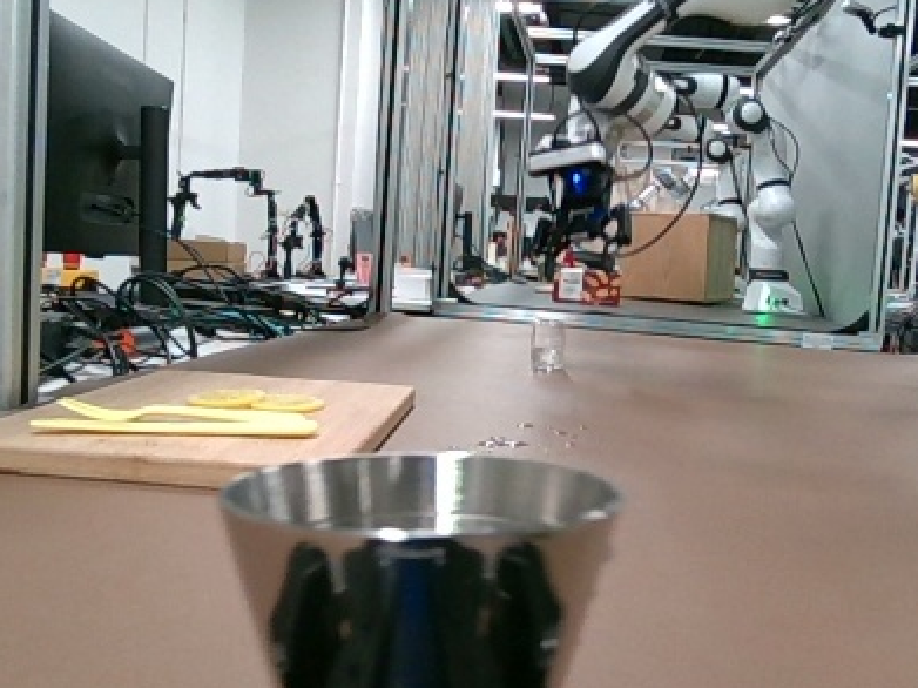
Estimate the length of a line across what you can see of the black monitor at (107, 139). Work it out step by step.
Physical size ≈ 31.2 cm
Edge pixels: (103, 255), (112, 46)
Size in pixels = √((112 - 103)² + (255 - 46)²) = 209 px
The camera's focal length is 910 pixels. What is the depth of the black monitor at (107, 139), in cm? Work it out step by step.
Distance = focal length × physical size / size in pixels = 910 × 31.2 / 209 = 135.8 cm
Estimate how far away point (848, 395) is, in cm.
112.3
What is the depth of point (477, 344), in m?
1.43
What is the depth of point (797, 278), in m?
3.08
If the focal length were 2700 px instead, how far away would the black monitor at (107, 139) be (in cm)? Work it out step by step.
Distance = focal length × physical size / size in pixels = 2700 × 31.2 / 209 = 403.1 cm
